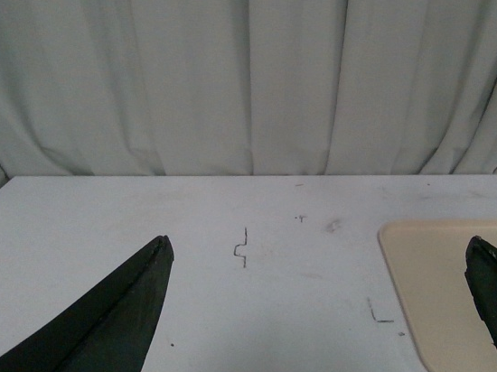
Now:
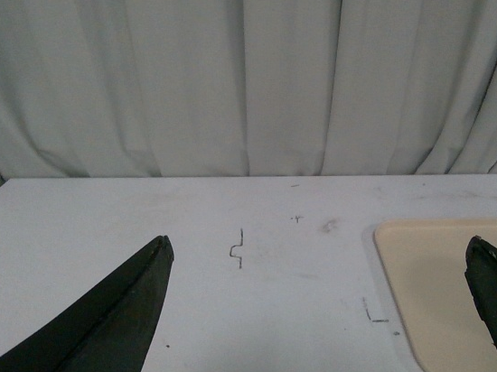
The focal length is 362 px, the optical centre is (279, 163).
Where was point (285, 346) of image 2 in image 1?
[289, 346]
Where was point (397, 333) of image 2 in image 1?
[402, 334]
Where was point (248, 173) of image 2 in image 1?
[252, 172]
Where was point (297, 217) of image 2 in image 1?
[302, 216]
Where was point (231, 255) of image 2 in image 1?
[235, 254]
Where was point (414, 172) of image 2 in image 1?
[418, 172]
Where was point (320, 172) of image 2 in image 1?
[324, 172]
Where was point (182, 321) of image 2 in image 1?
[187, 320]
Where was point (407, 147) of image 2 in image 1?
[412, 147]
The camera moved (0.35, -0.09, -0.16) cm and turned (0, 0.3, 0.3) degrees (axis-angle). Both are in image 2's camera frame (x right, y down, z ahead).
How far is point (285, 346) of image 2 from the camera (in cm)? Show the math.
In image 1: (289, 346)
Lens distortion: small
Without the rotation = (289, 346) rotated by (0, -0.3, -0.3) degrees = (288, 346)
Shift in x = 288 - 285 = 3 px, too small to triangulate
Depth by eye ≈ 34.3 cm
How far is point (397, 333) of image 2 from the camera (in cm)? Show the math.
In image 1: (402, 334)
Lens distortion: small
Without the rotation = (402, 334) rotated by (0, -0.3, -0.3) degrees = (401, 333)
Shift in x = 401 - 397 = 4 px, too small to triangulate
Depth by eye ≈ 35.4 cm
